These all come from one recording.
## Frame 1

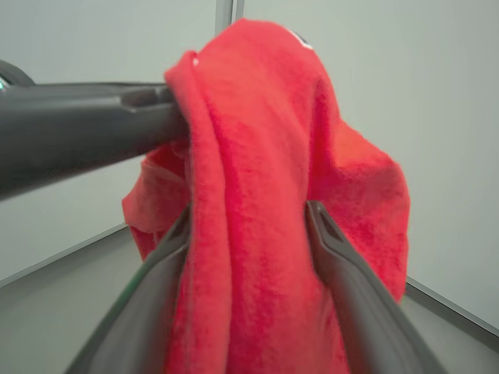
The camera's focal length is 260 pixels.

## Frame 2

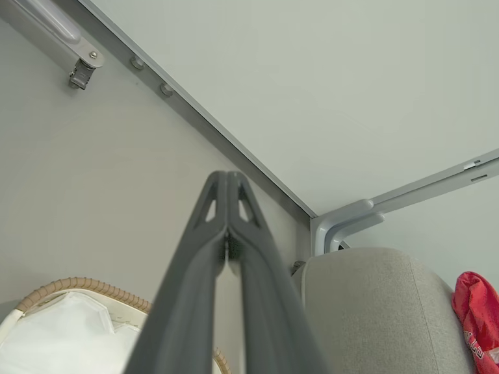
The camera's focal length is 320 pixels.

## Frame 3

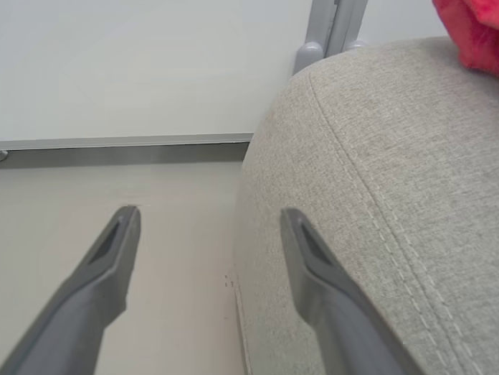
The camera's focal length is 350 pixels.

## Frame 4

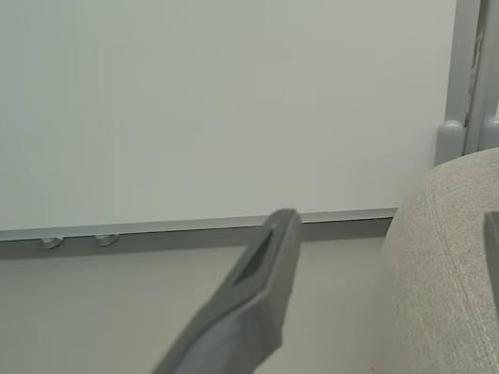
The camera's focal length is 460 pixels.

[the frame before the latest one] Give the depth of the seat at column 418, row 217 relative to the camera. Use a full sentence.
The seat at column 418, row 217 lies at roughly 16.6 cm from the camera.
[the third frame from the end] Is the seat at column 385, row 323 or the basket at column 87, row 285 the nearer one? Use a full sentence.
Weighing the seat at column 385, row 323 against the basket at column 87, row 285 for camera distance, the nearer is the basket.
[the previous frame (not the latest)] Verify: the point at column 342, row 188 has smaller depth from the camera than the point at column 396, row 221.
No
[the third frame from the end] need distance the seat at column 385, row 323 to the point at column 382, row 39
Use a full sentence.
The straight-line distance between the seat at column 385, row 323 and the point at column 382, row 39 is 54.2 cm.
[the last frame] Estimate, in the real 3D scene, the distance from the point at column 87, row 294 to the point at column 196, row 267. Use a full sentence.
Going straight from the point at column 87, row 294 to the point at column 196, row 267 covers 17.9 cm.
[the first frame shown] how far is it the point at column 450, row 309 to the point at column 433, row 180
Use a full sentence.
Measured point to point, the point at column 450, row 309 and the point at column 433, row 180 are 41.4 cm apart.
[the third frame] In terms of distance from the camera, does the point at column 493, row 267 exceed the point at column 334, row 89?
No
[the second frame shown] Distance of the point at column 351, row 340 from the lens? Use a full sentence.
From where the picture was taken, the point at column 351, row 340 is about 59.0 cm away.
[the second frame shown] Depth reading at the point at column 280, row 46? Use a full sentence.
The range from the camera to the point at column 280, row 46 is 68.3 cm.
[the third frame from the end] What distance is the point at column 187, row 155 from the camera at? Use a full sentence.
In camera coordinates, the point at column 187, row 155 has a depth of 81.7 cm.
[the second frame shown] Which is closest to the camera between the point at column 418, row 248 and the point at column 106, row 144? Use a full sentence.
Looking at the point at column 418, row 248 and the point at column 106, row 144, the camera sits closer to the point at column 106, row 144.
